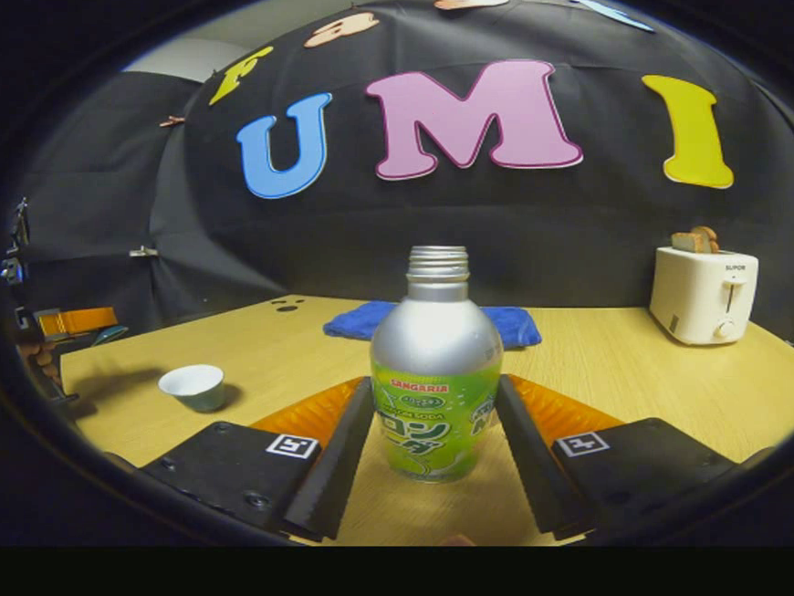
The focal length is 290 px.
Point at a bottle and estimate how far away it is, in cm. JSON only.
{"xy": [434, 341], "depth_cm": 11.6}
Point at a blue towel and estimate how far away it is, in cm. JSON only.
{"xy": [353, 325], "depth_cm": 49.5}
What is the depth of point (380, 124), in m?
0.522
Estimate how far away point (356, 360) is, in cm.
38.7
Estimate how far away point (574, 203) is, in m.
0.469
